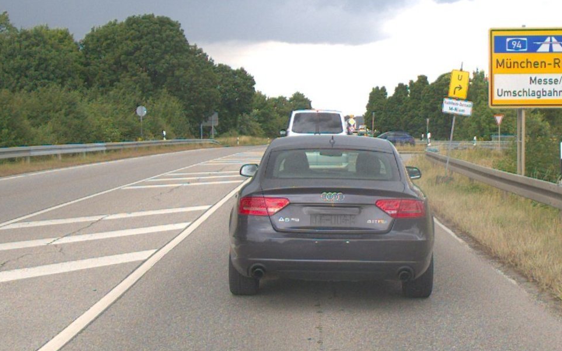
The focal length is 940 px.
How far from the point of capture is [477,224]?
44.0ft

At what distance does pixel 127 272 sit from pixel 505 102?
10502 mm

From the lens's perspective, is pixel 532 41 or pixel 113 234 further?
pixel 532 41

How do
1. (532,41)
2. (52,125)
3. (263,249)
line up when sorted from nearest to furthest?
(263,249)
(532,41)
(52,125)

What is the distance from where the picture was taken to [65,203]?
1810 centimetres

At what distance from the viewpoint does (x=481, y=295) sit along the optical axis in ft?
28.1

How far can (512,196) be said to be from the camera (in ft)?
53.8

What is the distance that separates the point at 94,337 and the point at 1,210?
10347mm

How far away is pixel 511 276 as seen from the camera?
379 inches

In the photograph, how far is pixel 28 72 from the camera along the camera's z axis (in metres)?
80.4

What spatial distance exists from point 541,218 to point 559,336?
6647 mm

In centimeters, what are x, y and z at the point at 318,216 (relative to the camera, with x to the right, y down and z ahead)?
(30, 31, 762)

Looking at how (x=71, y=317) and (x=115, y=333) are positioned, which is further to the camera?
(x=71, y=317)

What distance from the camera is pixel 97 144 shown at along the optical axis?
41311 mm

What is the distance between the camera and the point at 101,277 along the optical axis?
9.54m

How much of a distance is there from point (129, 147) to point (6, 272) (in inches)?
1563

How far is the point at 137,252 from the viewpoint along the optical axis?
37.4ft

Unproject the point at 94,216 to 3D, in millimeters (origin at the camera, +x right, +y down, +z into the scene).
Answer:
(-3097, 631, 15865)

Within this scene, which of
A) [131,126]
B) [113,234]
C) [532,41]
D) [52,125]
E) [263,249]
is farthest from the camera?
[131,126]

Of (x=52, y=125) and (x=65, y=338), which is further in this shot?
(x=52, y=125)

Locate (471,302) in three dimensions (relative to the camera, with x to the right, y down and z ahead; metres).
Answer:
(1.67, 1.06, 8.25)

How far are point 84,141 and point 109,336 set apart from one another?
39502 millimetres

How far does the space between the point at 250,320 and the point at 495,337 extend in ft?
6.21
